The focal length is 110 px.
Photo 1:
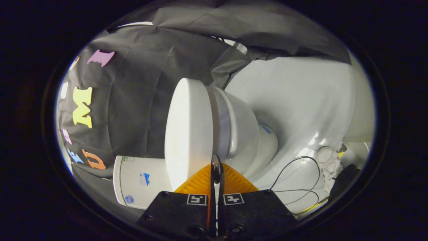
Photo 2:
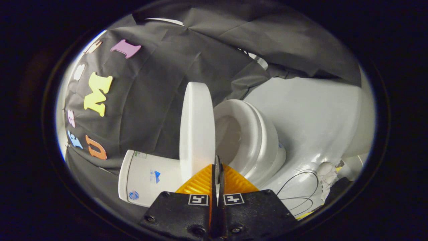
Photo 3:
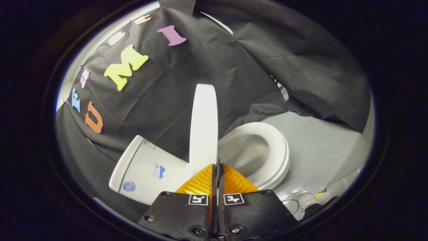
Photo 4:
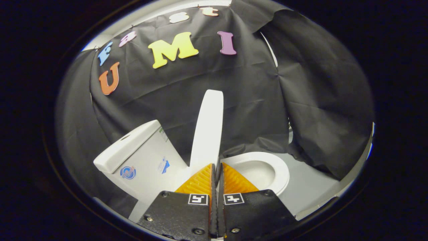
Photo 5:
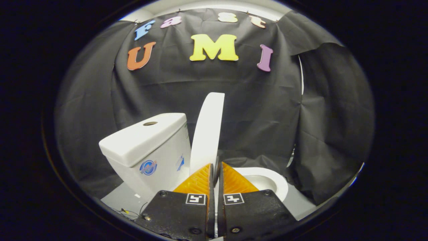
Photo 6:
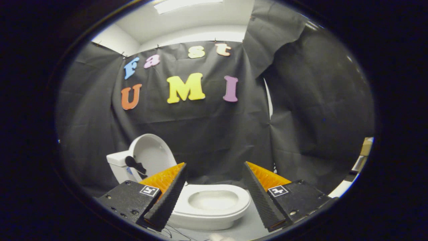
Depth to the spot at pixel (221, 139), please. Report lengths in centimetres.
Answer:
108.4 cm.
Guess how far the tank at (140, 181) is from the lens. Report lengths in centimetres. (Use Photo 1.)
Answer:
31.4 cm.
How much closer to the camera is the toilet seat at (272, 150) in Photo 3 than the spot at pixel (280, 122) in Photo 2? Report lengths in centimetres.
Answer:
29.8 cm.
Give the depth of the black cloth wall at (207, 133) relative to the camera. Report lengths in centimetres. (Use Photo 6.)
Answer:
106.9 cm.
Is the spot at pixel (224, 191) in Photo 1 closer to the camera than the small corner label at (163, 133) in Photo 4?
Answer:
Yes.
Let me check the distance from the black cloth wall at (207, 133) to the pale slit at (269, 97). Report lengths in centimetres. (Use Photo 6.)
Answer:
74.6 cm.
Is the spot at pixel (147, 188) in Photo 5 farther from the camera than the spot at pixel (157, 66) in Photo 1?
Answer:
No.
